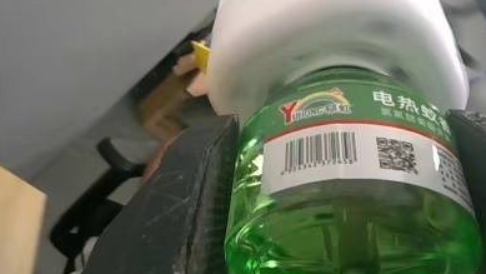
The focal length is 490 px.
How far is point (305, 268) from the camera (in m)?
0.081
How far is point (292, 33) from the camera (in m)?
0.098
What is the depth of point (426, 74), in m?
0.106
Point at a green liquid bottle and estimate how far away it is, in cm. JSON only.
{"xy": [354, 227], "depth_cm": 7.4}
